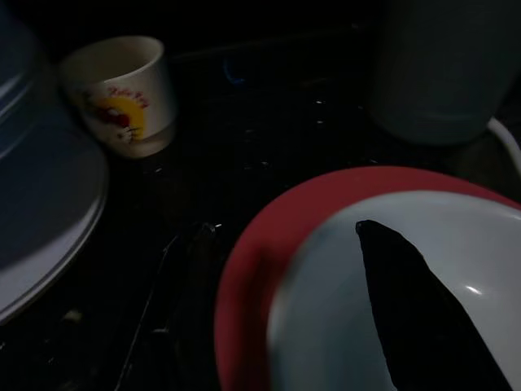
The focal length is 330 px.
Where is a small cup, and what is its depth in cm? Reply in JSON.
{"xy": [122, 94], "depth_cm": 25.2}
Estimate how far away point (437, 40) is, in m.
0.228
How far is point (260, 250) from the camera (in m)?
0.203
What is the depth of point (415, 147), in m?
0.294
